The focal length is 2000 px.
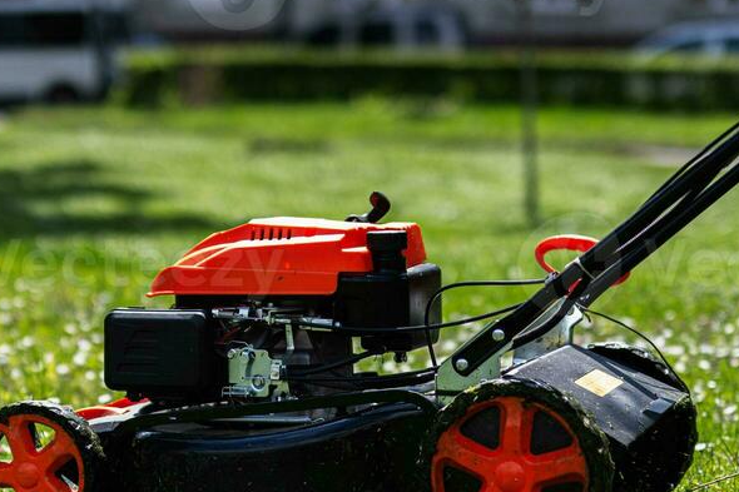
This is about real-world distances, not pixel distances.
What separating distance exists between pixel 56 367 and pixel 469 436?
319 centimetres

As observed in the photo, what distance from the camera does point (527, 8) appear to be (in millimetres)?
15719

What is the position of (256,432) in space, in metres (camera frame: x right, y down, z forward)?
(-0.32, 0.52, 5.57)

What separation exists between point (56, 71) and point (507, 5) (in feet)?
27.0

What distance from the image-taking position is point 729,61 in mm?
28668

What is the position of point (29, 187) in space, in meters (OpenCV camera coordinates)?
(-2.92, -0.51, 17.15)

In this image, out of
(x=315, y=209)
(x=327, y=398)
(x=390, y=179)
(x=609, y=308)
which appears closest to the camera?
(x=327, y=398)

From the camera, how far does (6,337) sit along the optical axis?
28.7 feet

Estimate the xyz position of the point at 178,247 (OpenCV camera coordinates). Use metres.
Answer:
(-1.16, 0.01, 12.11)

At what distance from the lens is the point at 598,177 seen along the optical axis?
18.3 m

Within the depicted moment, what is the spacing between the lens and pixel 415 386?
18.7ft

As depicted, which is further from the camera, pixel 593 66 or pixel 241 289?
pixel 593 66

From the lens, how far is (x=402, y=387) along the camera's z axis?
5.56m

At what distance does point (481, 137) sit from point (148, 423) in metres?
20.1

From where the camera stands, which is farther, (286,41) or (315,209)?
(286,41)

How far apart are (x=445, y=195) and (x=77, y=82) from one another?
19.9 m

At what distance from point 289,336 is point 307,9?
3246cm

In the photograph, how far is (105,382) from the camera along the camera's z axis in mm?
5756

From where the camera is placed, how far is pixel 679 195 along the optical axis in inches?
211

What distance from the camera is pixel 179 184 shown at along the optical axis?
56.4 feet

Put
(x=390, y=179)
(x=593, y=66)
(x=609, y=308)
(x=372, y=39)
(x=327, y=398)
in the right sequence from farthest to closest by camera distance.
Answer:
1. (x=372, y=39)
2. (x=593, y=66)
3. (x=390, y=179)
4. (x=609, y=308)
5. (x=327, y=398)

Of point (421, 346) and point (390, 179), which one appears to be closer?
point (421, 346)

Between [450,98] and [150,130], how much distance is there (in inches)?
210
